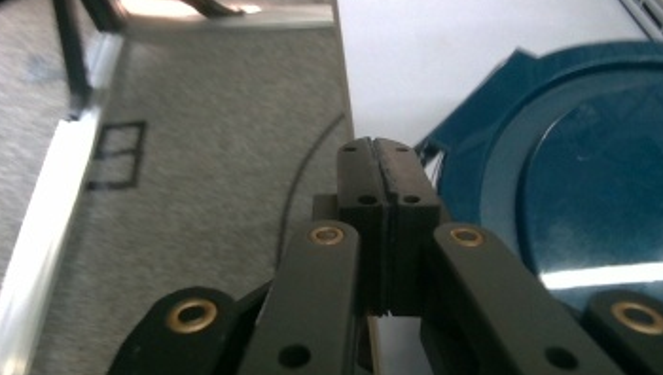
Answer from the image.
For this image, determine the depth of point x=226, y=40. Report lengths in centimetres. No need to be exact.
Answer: approx. 129 cm
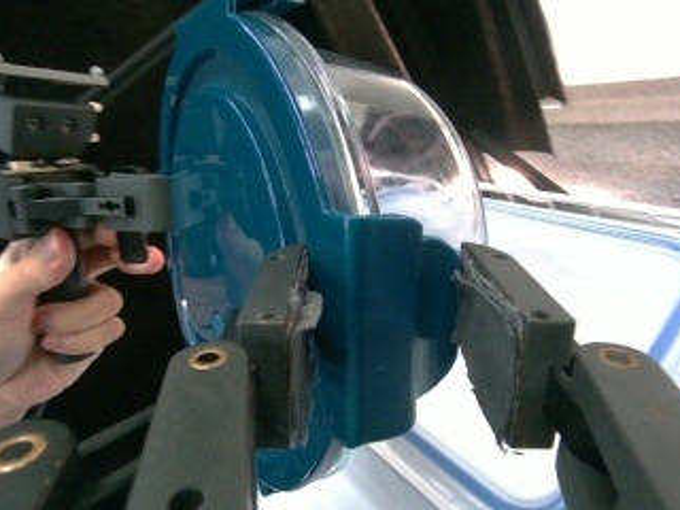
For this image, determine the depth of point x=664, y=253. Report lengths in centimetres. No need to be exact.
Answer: approx. 17 cm
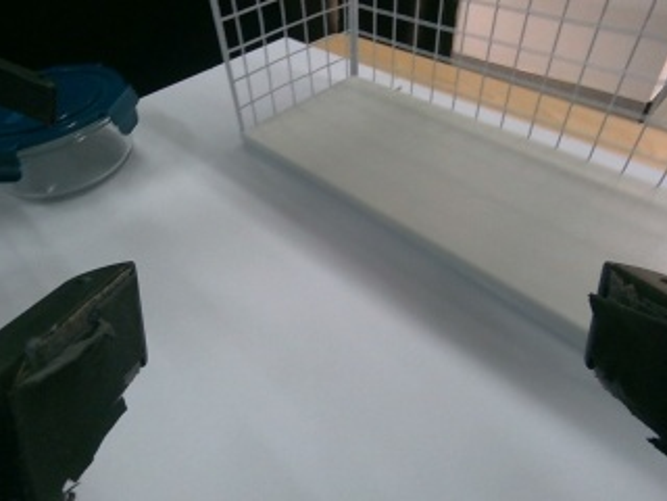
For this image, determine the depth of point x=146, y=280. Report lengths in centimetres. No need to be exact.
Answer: approx. 32 cm
